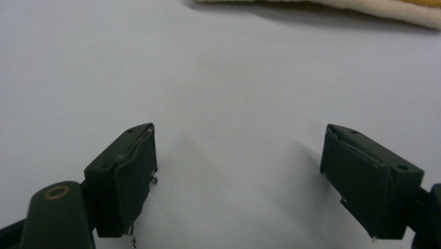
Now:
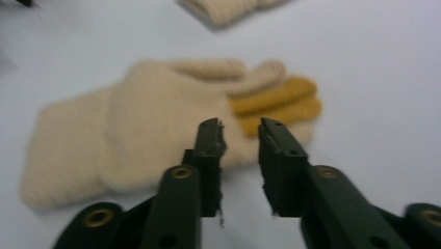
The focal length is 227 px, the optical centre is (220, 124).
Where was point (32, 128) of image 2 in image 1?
out of view
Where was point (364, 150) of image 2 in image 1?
[309, 60]
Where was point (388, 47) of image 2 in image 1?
out of view
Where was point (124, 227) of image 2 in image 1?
on the gripper
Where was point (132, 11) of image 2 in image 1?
out of view
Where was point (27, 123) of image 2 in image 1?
out of view
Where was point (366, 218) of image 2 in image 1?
on the gripper
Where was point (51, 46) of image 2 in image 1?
out of view
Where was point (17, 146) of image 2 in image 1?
out of view
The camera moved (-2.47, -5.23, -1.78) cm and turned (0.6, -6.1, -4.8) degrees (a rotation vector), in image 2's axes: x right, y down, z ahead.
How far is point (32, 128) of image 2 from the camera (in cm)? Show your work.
In image 1: out of view, so can't triangulate
Depth by eye ≈ 16.9 cm
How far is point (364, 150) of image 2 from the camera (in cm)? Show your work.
In image 1: (309, 60)
Lens distortion: small
With the camera's turn undone = (309, 60) rotated by (-0.6, 6.1, 4.8) degrees = (343, 68)
Shift in y = 68 - 150 = -82 px
Pixels from centre = 68 - 124 = -56 px
Depth = (focal length × move down - pixels from centre × move ahead) / shift = (227 × (-5.23) - (-56) × (-1.78)) / (-82) = (-1187.21 - 99.68) / (-82) = -1286.89 / (-82) = 15.7 cm
